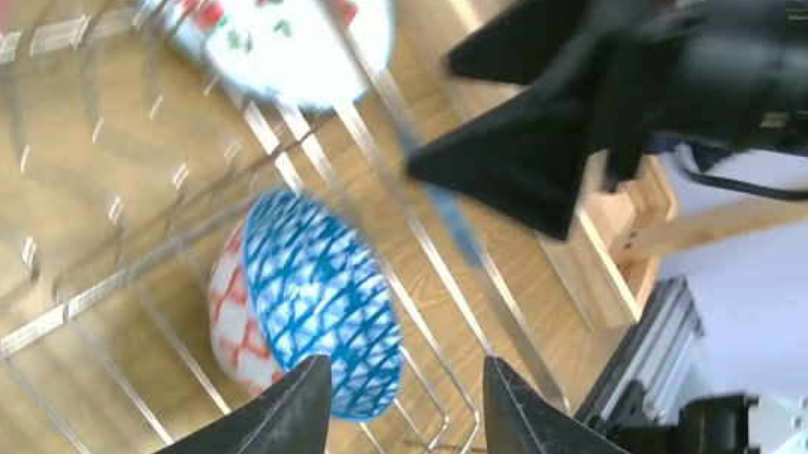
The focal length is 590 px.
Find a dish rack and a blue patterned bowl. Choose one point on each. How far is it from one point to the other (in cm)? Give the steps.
Dish rack: pixel (109, 165), depth ~ 30.3 cm
Blue patterned bowl: pixel (318, 291), depth ~ 28.9 cm
Difference in the image plane ~ 13.1 cm
Depth difference = 30.3 - 28.9 = 1.4 cm
Distance = sqrt(difference in the image plane**2 + depth difference**2) = sqrt(13.1**2 + 1.4**2) = 13.2 cm
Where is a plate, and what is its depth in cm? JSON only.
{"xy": [263, 30], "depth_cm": 38.5}
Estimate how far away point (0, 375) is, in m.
0.252
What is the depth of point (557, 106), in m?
0.210
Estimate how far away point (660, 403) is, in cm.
69.5
